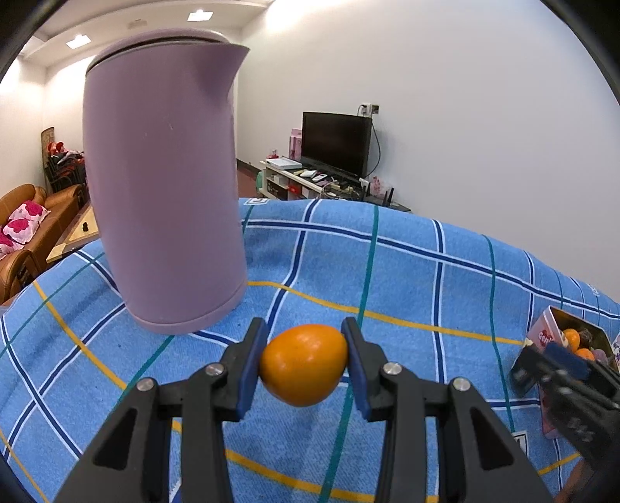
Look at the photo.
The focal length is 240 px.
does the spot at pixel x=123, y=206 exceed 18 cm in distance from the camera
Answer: No.
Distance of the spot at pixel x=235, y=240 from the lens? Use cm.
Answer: 20.1 cm, roughly.
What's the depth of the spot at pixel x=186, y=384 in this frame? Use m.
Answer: I'd estimate 0.074 m.
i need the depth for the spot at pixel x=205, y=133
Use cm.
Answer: Looks like 12.6 cm.
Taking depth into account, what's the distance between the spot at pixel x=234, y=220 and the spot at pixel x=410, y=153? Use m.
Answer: The distance is about 1.497 m.
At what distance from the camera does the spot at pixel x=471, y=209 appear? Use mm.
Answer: Roughly 1069 mm.
